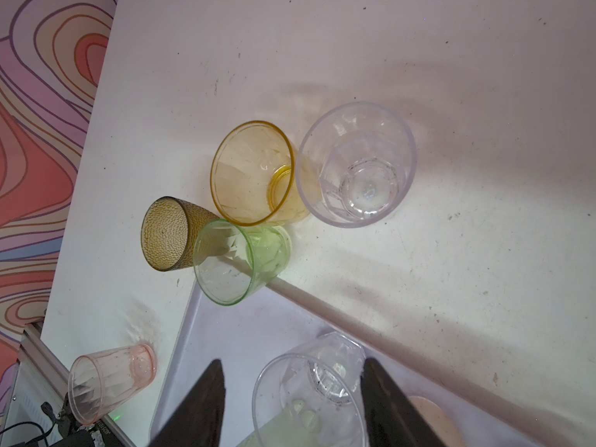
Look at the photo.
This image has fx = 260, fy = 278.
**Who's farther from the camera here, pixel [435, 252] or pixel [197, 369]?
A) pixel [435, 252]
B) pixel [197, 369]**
B

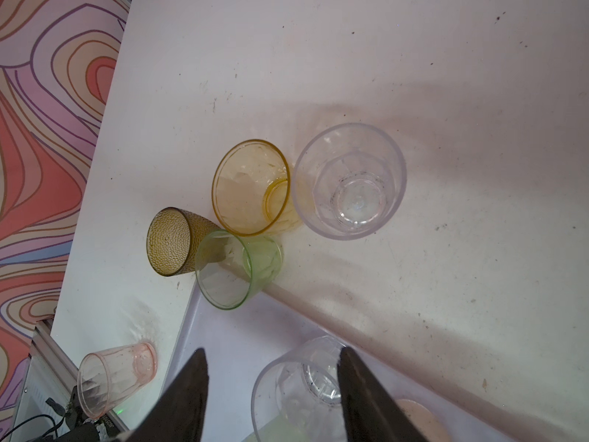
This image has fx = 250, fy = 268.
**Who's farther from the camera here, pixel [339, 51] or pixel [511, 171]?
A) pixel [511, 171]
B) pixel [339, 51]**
B

